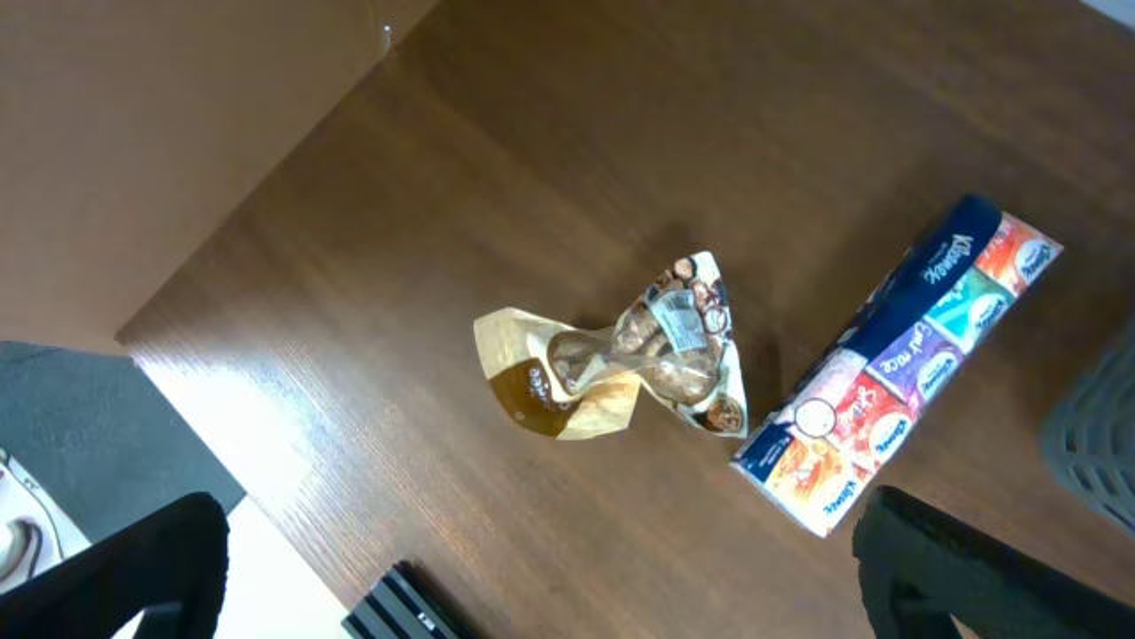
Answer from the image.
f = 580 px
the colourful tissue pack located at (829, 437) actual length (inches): 10.4
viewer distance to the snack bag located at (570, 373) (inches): 17.2
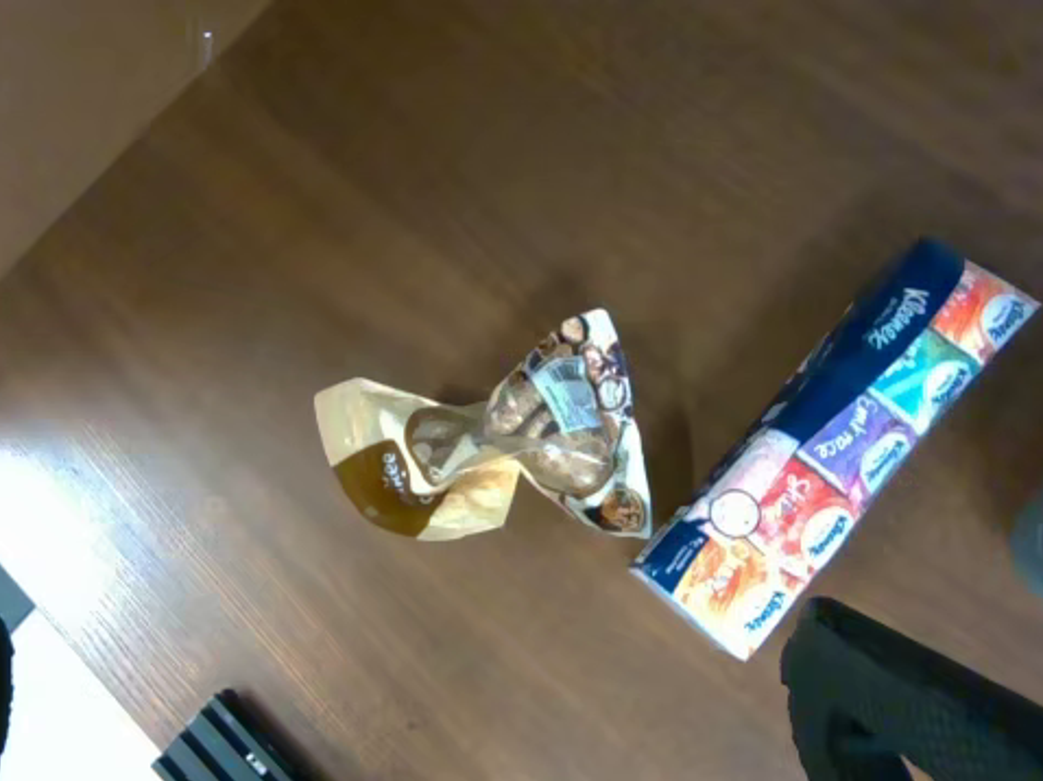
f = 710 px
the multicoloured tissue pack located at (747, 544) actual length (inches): 10.4
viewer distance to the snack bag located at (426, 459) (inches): 17.2
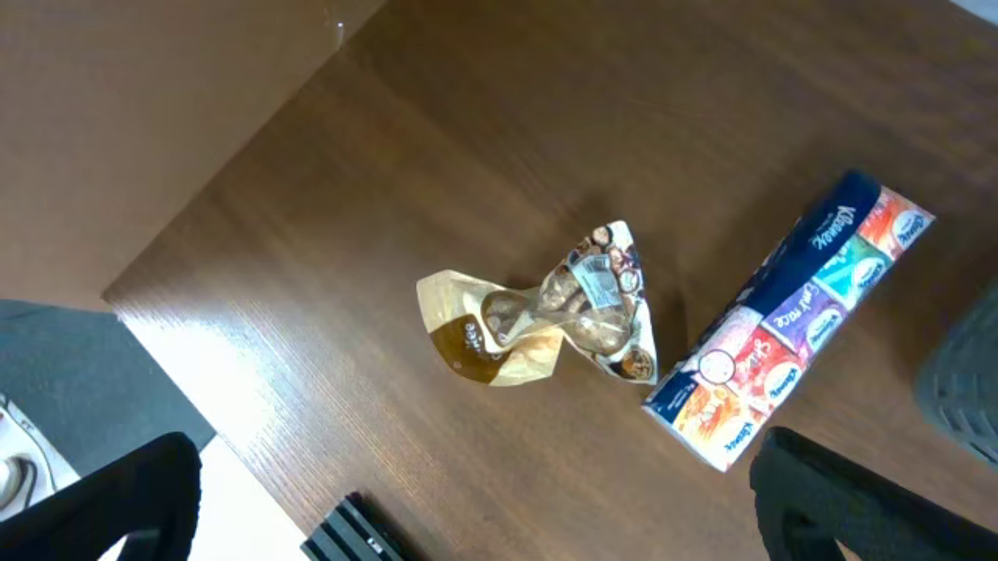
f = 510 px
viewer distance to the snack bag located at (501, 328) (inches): 17.2
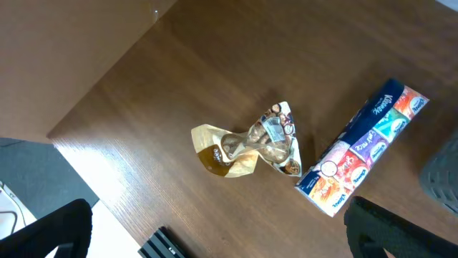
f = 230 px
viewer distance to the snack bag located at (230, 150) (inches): 17.4
